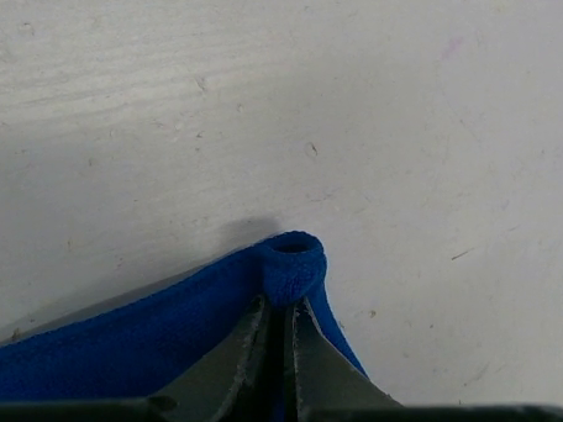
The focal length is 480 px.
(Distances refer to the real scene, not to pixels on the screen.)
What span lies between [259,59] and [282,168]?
0.034 meters

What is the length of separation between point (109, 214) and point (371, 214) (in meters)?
0.089

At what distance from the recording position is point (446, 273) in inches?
7.58

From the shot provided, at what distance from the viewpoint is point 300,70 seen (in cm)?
15.7

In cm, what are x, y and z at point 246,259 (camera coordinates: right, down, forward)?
(-1.1, 1.5, 14.9)

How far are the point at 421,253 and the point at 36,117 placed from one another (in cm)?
13.8

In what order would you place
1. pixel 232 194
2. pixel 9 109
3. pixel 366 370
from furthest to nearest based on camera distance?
pixel 366 370, pixel 232 194, pixel 9 109

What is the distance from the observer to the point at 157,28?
0.448 ft

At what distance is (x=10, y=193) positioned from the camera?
0.125m

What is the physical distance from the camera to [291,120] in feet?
0.515

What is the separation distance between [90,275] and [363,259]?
91 millimetres

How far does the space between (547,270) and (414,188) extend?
9.4 centimetres

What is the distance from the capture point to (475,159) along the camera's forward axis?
194 mm

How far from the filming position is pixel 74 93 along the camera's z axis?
0.424 feet

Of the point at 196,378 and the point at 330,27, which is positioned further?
the point at 330,27

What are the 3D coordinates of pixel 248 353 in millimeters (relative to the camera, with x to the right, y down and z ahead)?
(-7, 29, 97)

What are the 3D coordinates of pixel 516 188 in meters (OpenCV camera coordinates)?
(0.104, -0.010, 0.207)

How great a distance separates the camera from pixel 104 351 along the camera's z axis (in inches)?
5.40

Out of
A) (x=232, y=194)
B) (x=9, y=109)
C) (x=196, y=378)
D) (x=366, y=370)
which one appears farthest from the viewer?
(x=366, y=370)

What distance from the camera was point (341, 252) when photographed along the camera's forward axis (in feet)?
0.555

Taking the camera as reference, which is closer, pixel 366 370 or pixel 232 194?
pixel 232 194

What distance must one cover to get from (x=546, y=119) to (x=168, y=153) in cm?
17.0

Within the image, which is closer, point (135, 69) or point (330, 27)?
point (135, 69)
